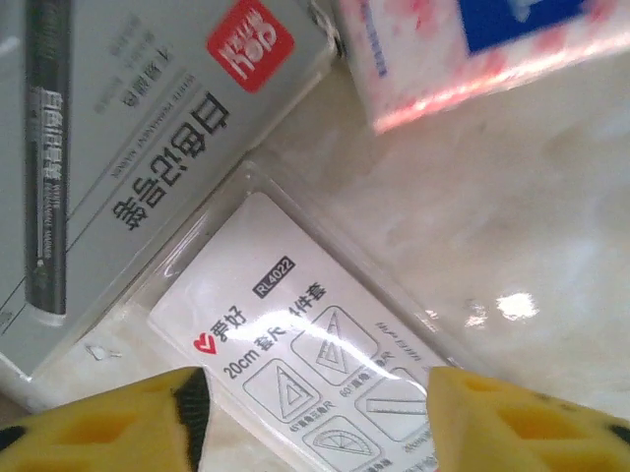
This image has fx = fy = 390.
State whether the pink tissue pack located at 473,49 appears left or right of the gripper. The answer is right.
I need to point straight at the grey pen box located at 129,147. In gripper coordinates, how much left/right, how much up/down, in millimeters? Move the gripper 49 millimeters left and 50 millimeters up.
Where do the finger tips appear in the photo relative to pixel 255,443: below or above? In the photo, the finger tips are above pixel 255,443.
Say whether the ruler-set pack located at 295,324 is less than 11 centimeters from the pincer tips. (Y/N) Y
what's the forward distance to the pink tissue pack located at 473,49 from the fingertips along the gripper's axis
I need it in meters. Roughly 0.029 meters ahead of the tips.
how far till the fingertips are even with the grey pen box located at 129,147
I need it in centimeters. It's 3.2 centimeters.
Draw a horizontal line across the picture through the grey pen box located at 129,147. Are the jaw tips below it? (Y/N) Y.
